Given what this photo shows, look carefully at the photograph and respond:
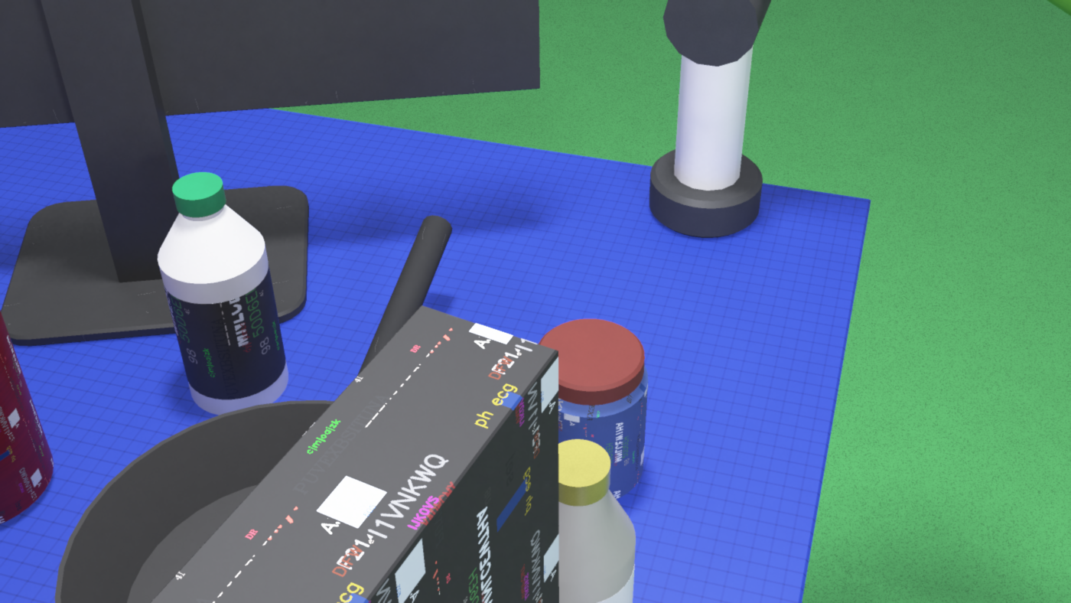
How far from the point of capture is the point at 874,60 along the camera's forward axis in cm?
253.1

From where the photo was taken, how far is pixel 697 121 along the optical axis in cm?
96.3

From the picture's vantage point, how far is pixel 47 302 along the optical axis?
0.943 m

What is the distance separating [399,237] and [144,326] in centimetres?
20.8

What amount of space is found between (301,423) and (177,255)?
0.421ft

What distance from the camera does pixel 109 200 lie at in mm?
914

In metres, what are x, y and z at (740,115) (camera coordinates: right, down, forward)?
(0.153, -0.139, 0.965)

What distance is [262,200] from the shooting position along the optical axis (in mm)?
1040

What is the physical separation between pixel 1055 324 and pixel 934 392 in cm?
25.6

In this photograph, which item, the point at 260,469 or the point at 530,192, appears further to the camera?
the point at 530,192

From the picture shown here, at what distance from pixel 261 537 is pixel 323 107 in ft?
6.885

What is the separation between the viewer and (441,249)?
0.898 metres

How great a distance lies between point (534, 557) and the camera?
499 mm

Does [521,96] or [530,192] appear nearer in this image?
[530,192]

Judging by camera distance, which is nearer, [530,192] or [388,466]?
[388,466]

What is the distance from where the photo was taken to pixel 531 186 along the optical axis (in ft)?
3.504

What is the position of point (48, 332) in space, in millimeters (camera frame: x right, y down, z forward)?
(-345, 22, 917)
